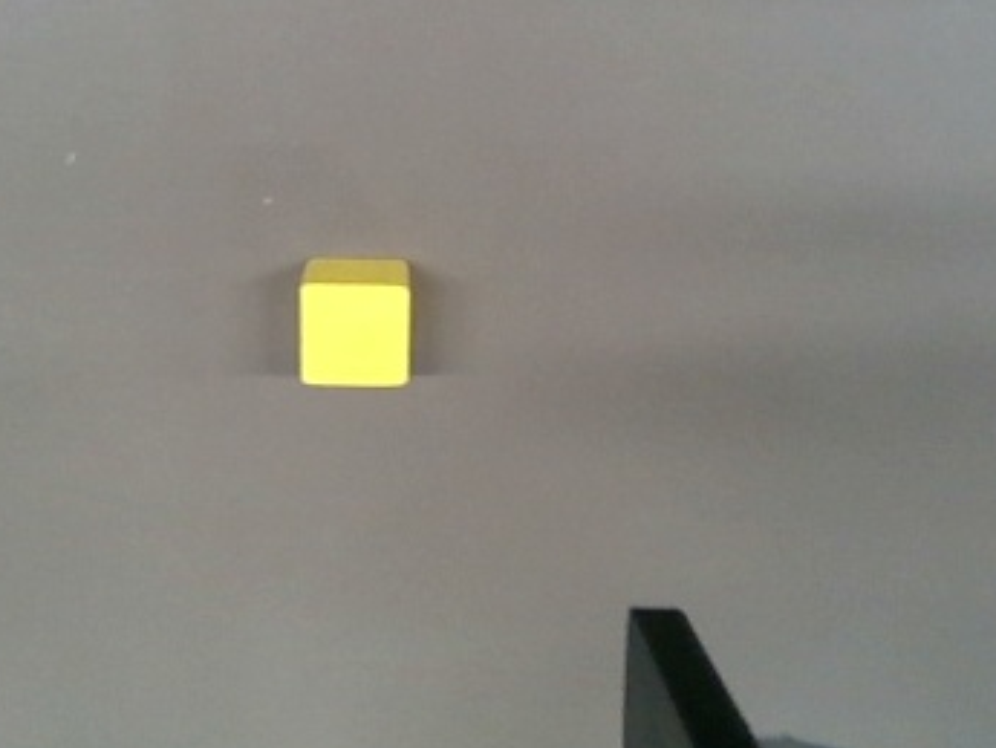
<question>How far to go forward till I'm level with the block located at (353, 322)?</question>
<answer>347 millimeters</answer>
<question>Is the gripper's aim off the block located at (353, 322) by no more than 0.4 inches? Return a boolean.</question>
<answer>False</answer>
